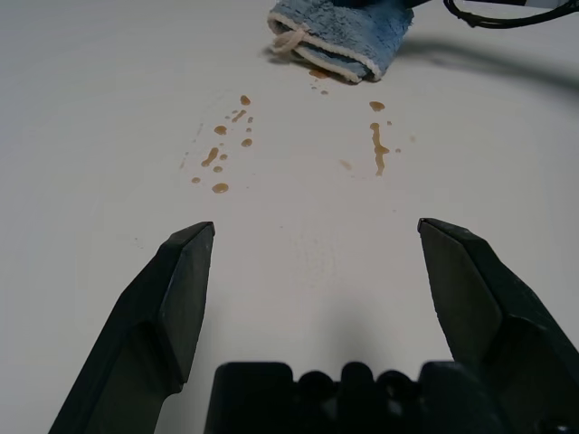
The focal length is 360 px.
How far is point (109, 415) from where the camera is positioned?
0.064 meters

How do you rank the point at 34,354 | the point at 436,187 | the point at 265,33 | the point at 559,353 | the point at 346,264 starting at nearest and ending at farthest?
the point at 559,353
the point at 34,354
the point at 346,264
the point at 436,187
the point at 265,33

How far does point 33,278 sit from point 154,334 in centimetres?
15.3

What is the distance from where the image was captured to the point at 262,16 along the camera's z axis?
20.70 inches

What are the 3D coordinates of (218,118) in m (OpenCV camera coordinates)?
(-0.063, -0.088, 0.314)

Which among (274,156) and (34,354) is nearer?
(34,354)

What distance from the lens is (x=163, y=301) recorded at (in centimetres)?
8.0

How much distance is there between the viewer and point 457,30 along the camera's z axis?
1.672 ft

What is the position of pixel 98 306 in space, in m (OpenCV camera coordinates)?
(-0.096, 0.044, 0.177)

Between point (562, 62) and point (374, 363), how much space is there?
18.47 inches

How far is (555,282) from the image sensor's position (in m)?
0.197

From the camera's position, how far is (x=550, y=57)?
0.440 m

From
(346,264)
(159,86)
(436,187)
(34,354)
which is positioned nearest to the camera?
(34,354)

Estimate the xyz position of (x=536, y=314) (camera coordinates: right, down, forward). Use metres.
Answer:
(0.052, 0.020, 0.075)

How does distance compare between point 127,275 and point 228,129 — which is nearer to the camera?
point 127,275

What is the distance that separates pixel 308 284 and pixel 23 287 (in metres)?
0.149

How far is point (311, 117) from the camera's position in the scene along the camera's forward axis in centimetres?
31.9

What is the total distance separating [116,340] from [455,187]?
9.60 inches

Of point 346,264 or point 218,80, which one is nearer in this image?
point 346,264

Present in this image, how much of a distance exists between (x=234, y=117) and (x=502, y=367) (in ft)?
0.931

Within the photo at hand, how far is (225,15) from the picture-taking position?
523 mm

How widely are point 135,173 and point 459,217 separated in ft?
0.737

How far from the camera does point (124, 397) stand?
6.9 centimetres
